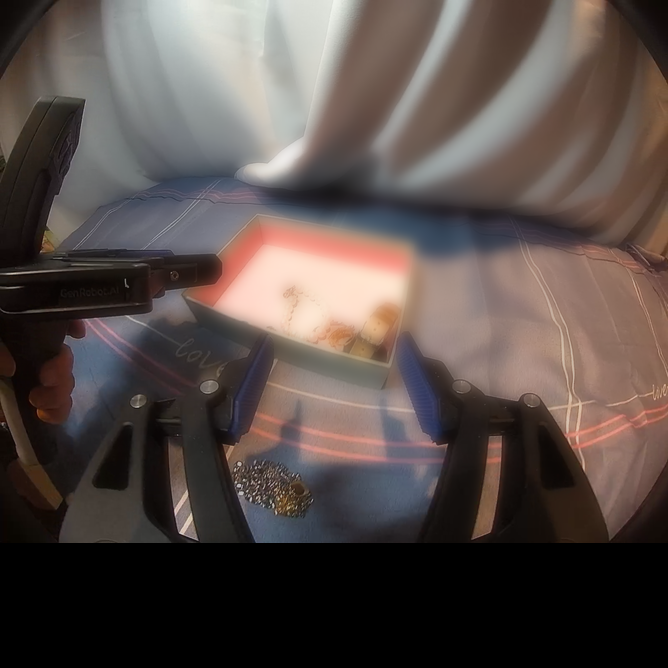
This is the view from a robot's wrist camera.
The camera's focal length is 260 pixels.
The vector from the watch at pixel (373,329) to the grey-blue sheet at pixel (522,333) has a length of 16.9 cm.
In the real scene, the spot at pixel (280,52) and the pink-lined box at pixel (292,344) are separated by 40.2 cm, point to point.
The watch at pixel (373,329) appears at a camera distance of 18.1 cm.
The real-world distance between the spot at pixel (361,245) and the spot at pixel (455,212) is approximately 20.3 cm.
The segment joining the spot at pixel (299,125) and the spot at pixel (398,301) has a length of 35.1 cm.
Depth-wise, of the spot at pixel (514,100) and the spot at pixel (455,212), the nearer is the spot at pixel (514,100).
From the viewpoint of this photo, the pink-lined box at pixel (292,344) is 19.0 cm away.
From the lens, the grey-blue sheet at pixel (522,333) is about 20.7 cm away.
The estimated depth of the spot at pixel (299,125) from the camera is 41.1 cm.
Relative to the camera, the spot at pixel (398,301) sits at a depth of 27.1 cm.
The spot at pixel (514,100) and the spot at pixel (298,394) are 38.8 cm apart.
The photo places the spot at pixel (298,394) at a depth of 19.6 cm.
